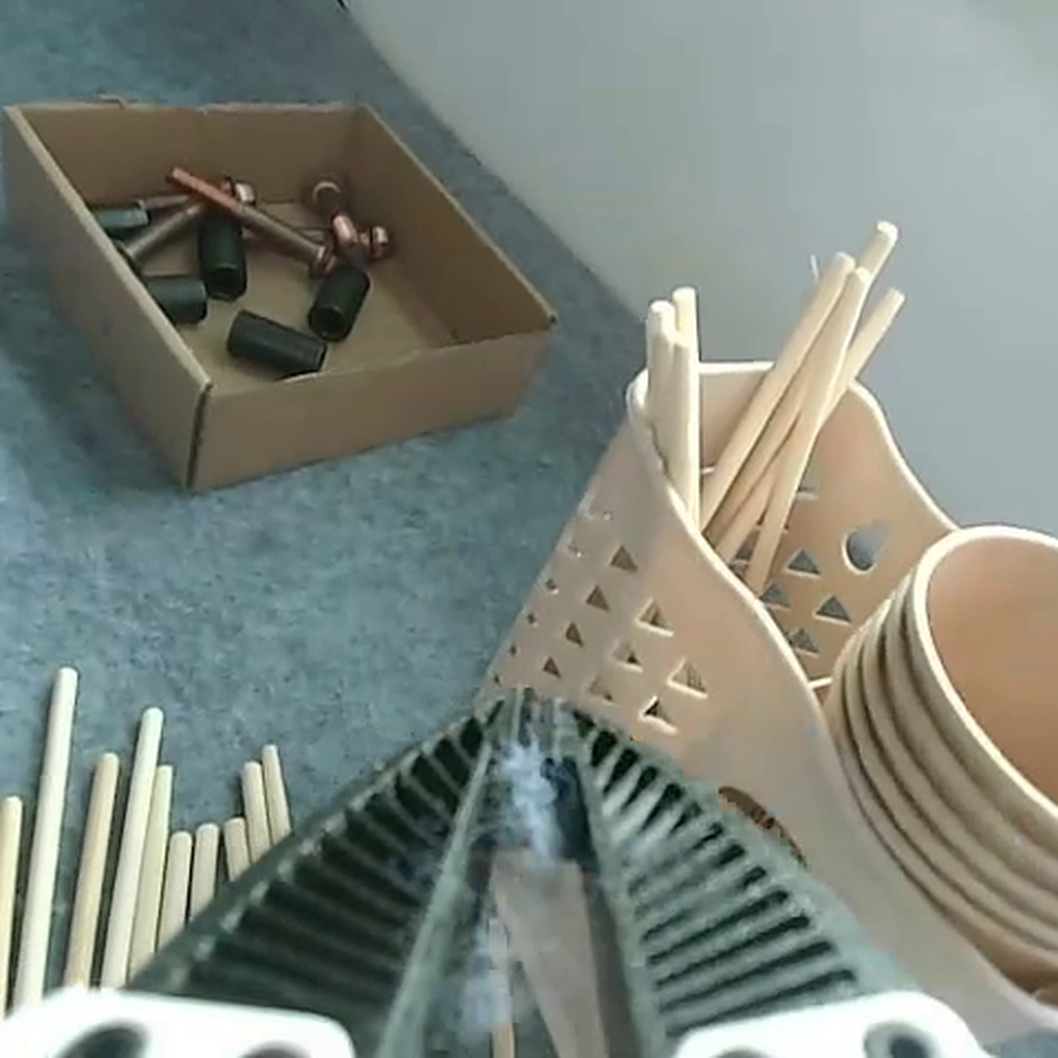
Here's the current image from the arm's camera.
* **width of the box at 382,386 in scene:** 16.1 centimeters.
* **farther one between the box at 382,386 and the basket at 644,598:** The box.
